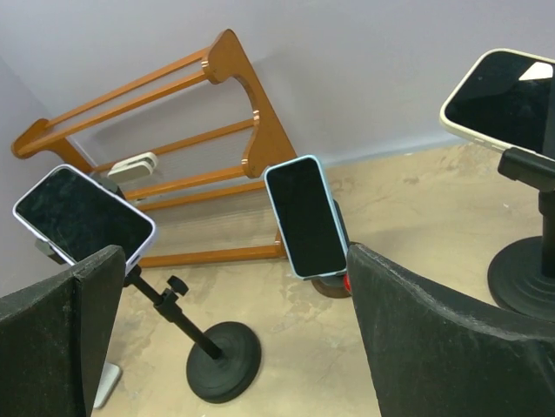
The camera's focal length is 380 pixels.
Side of the stand at [545, 268] with respect to the end effector: left or right?
Answer: Right.
need to line the fingers up with the phone at [523, 103], which way, left or right?
Answer: Right.
Would the gripper still be short of the phone at [523, 103] after advancing 0.2 m in the direction it points?
Answer: No.
